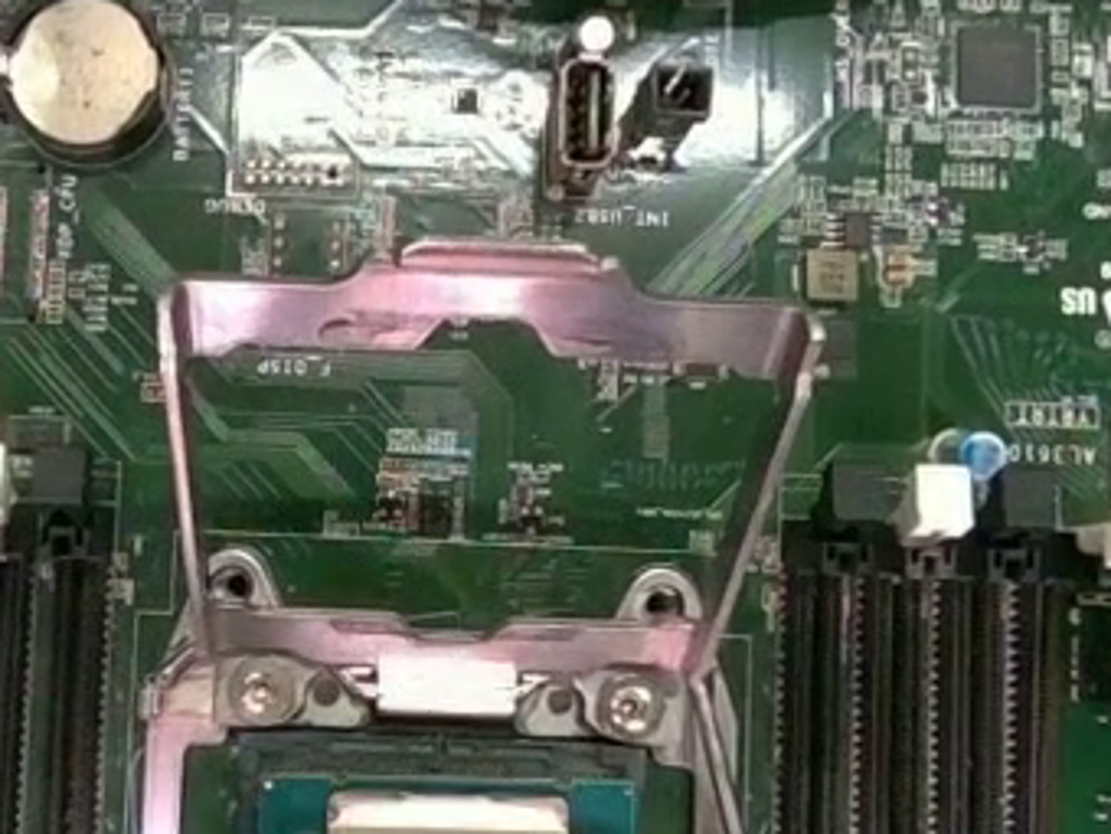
- What's the minimum gripper opening that fits around the chip located at [998, 57], in mm? Just the number.
= 12
